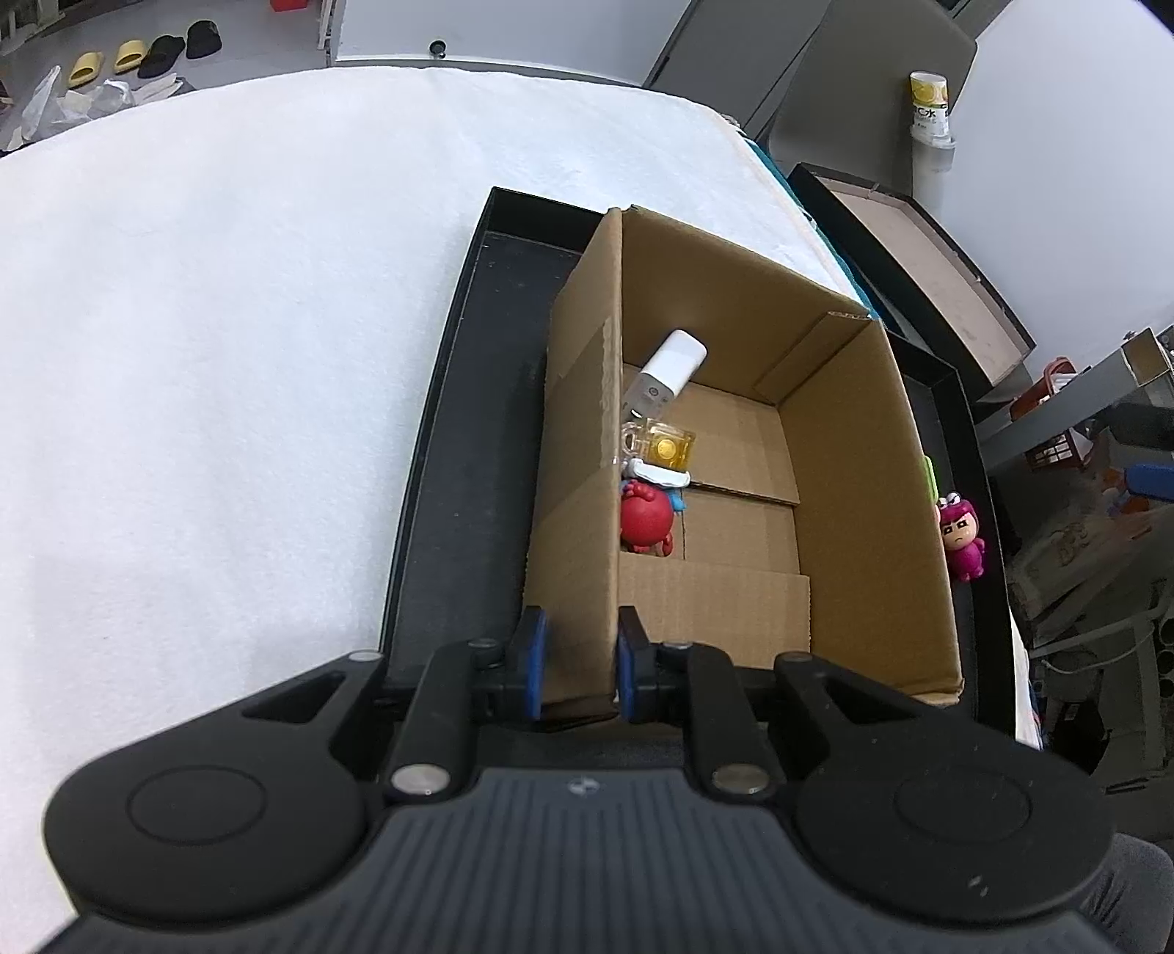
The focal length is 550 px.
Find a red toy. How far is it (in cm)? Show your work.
Position in the image: (646, 511)
Opposite edges: (645, 552), (647, 484)
Size in pixels = √((647 - 645)² + (552 - 484)²) = 68 px
Real size ≈ 3.1 cm
Distance = focal length · real size / size in pixels = 550 · 3.1 / 68 = 25.1 cm
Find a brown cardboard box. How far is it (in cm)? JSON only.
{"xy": [805, 534], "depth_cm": 28.2}
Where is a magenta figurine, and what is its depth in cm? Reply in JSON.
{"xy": [963, 544], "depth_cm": 33.3}
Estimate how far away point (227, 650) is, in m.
0.183
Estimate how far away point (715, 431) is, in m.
0.296
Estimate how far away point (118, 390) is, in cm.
20.2
